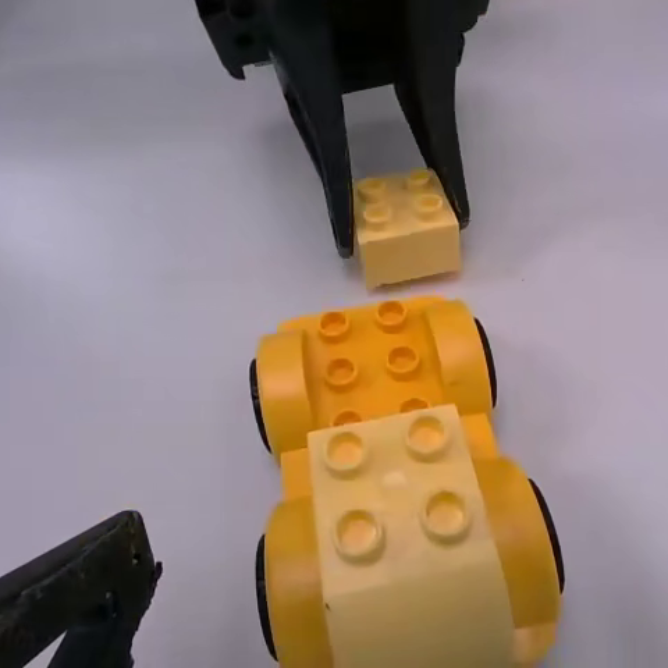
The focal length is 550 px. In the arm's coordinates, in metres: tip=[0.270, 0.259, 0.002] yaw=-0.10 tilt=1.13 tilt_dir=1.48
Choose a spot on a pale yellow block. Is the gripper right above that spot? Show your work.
Pale yellow block: pixel (412, 574)
Going straight down, the gripper lands at: (416, 544)
Error right in the image ≈ 0.000 m
Error up in the image ≈ -0.005 m
Image right, in the arm's axes = (cos(yaw), sin(yaw)) = (cos(-0.10), sin(-0.10)) = (0.995, -0.100)
Image up, in the arm's axes = (-sin(yaw), cos(yaw)) = (0.100, 0.995)
Move = error right * image right + error up * image up = 0.000 * (0.995, -0.100) + (-0.005) * (0.100, 0.995) = (-0.001, -0.005) m
Goal = tip + move = (0.270, 0.259) + (-0.001, -0.005) = (0.269, 0.254) m
Distance to move = sqrt((-0.001)^2 + (-0.005)^2) = 0.005 m
Lined up (within 0.02 m)? 0.005 < 0.02, so yes
